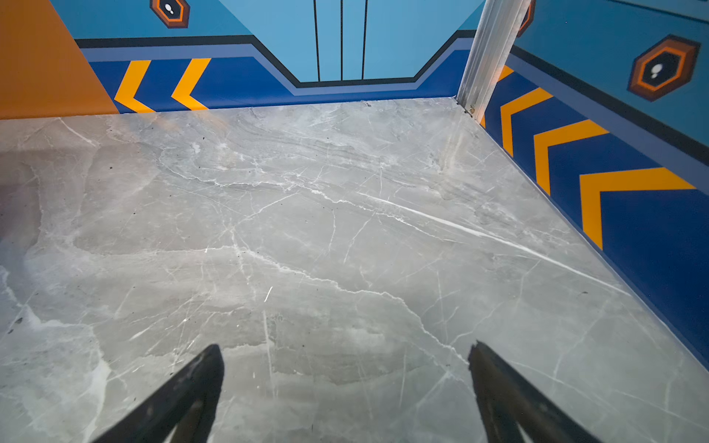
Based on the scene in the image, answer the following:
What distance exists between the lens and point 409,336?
0.165 metres

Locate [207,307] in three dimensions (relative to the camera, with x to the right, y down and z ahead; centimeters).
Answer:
(-10.0, 6.1, 17.6)

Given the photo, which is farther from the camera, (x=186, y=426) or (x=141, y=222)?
(x=141, y=222)

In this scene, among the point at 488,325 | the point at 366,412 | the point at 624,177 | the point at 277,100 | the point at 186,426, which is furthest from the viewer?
the point at 277,100

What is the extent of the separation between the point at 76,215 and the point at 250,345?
0.703 feet

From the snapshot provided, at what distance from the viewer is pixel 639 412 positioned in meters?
0.140

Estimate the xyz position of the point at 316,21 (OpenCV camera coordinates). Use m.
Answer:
(-0.043, -0.244, 0.334)

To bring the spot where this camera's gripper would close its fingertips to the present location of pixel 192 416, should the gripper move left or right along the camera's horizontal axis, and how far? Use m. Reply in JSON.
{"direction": "left", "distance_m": 0.049}

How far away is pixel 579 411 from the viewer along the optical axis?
14.0cm

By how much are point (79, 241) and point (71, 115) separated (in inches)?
11.96

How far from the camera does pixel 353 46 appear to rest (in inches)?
14.15

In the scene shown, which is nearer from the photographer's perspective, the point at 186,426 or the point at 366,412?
the point at 186,426

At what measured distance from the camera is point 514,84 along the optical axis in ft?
1.133

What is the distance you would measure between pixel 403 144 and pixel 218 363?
279mm

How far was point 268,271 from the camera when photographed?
0.638 feet

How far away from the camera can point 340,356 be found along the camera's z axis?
0.157m

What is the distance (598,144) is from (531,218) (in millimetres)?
113

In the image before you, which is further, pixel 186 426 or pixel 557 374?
pixel 557 374

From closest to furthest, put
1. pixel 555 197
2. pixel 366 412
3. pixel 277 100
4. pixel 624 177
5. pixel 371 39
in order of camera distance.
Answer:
1. pixel 366 412
2. pixel 624 177
3. pixel 555 197
4. pixel 371 39
5. pixel 277 100

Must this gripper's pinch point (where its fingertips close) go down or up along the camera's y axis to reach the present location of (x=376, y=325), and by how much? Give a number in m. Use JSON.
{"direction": "down", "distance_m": 0.020}

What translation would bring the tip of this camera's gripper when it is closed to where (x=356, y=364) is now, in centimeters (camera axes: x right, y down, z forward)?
(0.6, 3.6, 6.0)

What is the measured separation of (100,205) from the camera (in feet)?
0.778

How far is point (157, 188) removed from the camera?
0.253 meters

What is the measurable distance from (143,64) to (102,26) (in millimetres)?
50

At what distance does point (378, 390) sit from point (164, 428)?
4.45 inches

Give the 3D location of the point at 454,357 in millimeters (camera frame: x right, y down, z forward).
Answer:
(67, 84, 157)

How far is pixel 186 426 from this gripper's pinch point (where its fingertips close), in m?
0.054
